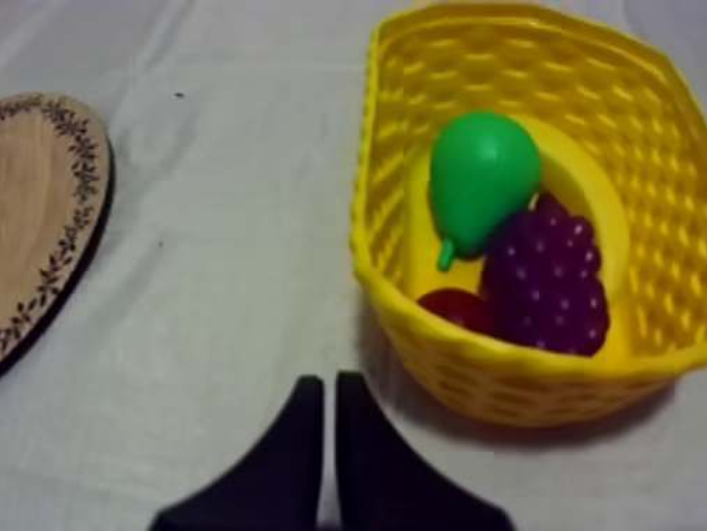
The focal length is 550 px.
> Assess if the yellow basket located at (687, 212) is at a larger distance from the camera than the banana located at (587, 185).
No.
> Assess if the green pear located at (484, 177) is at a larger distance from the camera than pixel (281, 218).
No.
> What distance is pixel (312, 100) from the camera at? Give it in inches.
15.6 in.
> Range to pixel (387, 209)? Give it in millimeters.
270 mm.
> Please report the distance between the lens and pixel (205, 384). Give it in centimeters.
27.5 cm.
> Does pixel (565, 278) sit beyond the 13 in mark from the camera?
No.
